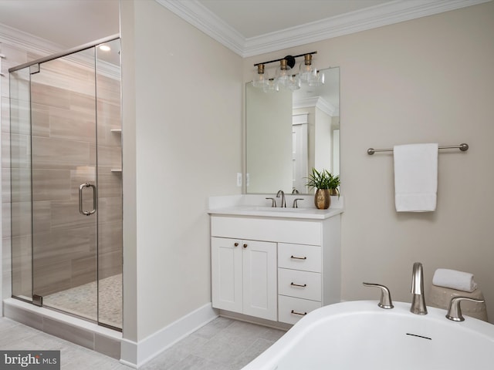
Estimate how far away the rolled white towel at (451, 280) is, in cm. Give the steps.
Edges: (433, 275), (476, 284)
Actual size ≈ 27.2 cm
Size in pixels = √((476 − 433)² + (284 − 275)²) = 44 px
Focal length ≈ 320 px
Depth = focal length × actual size / size in pixels = 320 × 27.2 / 44 = 197.8 cm
